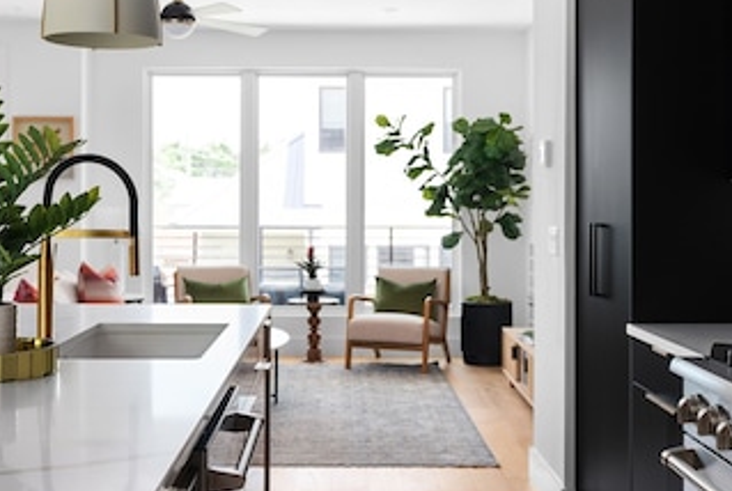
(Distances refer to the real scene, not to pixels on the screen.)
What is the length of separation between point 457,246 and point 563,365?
467 centimetres

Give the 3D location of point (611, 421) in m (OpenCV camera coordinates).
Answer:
(0.82, 0.59, 3.66)

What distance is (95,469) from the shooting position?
1468 mm

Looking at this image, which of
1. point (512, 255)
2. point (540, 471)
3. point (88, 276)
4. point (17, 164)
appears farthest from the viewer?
point (512, 255)

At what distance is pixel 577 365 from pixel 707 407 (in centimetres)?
159

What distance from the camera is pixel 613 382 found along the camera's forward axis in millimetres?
3636

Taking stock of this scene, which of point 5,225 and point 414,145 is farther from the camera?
point 414,145

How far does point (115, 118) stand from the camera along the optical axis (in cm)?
867

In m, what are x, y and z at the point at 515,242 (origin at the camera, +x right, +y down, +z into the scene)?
(1.24, -0.03, 8.91)

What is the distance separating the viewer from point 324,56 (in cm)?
888

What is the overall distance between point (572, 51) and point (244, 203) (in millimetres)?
5096

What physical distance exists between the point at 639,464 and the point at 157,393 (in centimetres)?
181

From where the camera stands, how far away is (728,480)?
2451 millimetres

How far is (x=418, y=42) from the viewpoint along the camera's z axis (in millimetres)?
8940

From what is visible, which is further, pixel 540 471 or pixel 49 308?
pixel 540 471

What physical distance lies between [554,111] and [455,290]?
4713 mm

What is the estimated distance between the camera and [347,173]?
8964 mm

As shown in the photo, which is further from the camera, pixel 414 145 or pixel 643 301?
pixel 414 145

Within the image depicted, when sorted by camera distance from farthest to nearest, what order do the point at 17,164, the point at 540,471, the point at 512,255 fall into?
the point at 512,255, the point at 540,471, the point at 17,164

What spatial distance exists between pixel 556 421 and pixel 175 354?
1.79 m

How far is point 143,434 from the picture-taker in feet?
5.56

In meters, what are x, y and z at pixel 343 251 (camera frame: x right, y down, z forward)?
(-0.20, 0.04, 8.99)

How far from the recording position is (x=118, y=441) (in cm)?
164
